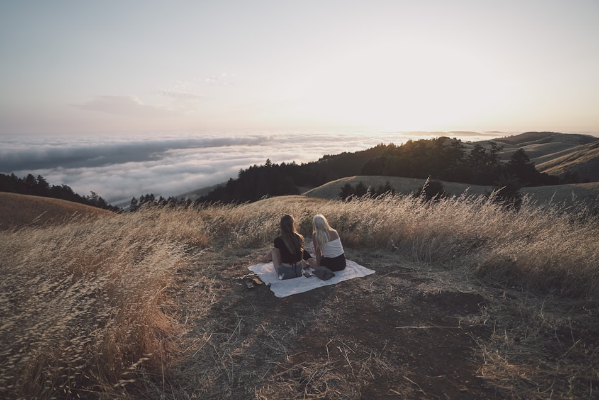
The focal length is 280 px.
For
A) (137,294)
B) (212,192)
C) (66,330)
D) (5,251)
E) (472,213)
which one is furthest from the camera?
(212,192)

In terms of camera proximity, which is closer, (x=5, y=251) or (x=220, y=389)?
(x=220, y=389)

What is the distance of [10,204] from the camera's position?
429 inches

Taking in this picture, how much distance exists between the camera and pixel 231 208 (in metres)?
11.9

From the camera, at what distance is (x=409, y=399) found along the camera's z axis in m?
2.39

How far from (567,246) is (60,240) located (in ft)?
30.1

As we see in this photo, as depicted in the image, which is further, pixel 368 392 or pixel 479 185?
pixel 479 185

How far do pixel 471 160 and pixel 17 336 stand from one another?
57870 millimetres

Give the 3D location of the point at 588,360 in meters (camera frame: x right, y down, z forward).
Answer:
(2.74, 1.53, 2.67)

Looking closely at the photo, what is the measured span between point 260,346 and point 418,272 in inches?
125

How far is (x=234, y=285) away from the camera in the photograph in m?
4.74

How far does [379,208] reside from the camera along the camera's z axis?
7933 mm

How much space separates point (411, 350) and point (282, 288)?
212cm

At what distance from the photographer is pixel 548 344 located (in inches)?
117

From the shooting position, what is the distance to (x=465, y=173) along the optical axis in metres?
44.0

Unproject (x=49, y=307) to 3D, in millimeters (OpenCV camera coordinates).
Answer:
(-2106, 906, 2331)

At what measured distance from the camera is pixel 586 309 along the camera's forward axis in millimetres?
3597

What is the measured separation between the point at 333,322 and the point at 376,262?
233 cm

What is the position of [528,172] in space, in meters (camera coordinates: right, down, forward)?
(31.13, -3.75, 38.43)

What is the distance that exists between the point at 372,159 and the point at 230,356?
201ft

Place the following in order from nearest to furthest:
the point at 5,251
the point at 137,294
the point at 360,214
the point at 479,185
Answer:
the point at 137,294 < the point at 5,251 < the point at 360,214 < the point at 479,185

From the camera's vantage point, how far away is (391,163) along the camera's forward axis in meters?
54.4

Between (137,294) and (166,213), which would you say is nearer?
(137,294)
